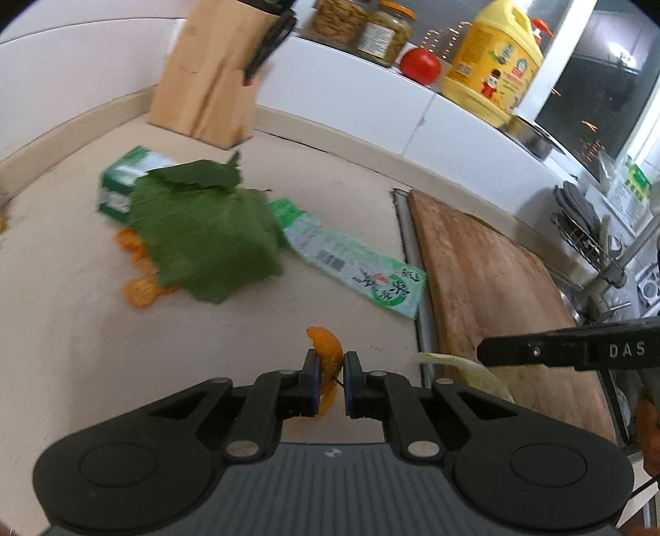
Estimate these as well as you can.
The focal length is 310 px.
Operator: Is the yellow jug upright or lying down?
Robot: The yellow jug is upright.
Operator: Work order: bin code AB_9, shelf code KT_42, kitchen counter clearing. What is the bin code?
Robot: AB_9
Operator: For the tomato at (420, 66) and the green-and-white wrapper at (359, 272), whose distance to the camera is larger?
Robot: tomato
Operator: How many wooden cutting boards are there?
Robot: There is one wooden cutting board.
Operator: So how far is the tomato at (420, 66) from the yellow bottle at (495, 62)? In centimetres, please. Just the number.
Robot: 12.6
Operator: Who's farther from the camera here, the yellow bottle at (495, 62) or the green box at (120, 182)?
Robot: yellow bottle
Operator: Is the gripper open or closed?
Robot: The gripper is nearly closed, with its jaws pinching an orange piece.
